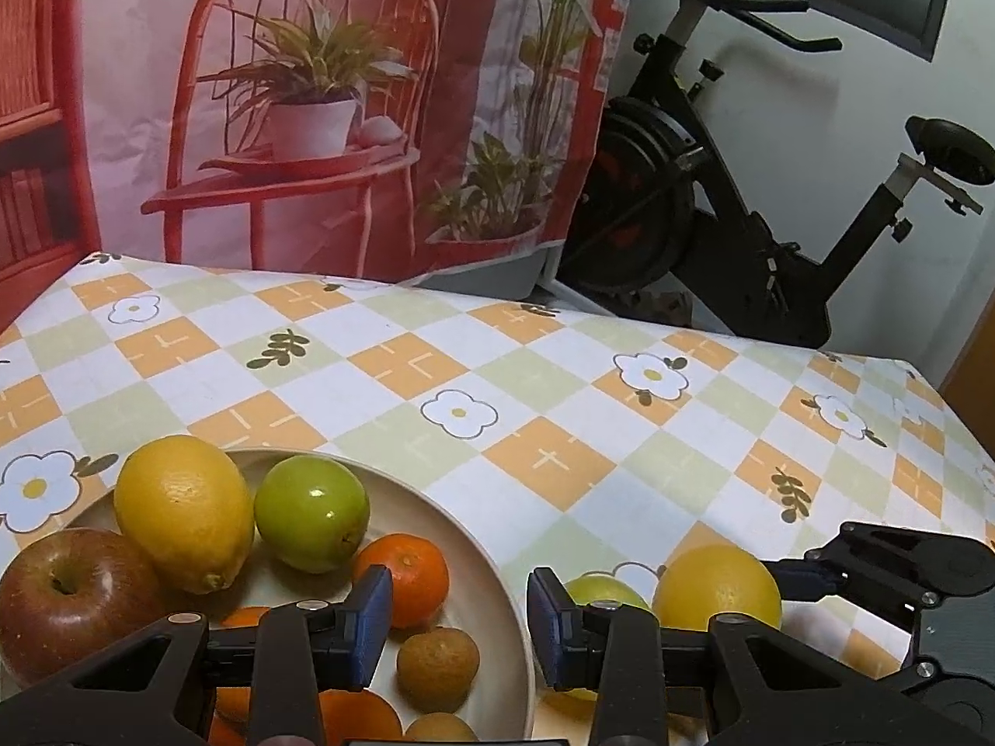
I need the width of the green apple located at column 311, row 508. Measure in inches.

1.8 inches

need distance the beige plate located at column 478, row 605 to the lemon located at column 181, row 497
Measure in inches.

4.7 inches

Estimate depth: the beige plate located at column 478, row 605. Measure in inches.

8.7 inches

